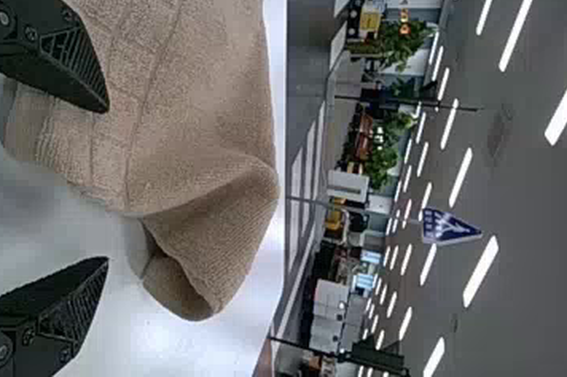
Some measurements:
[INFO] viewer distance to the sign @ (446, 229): 310.9 centimeters
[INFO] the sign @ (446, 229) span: 45.7 centimeters
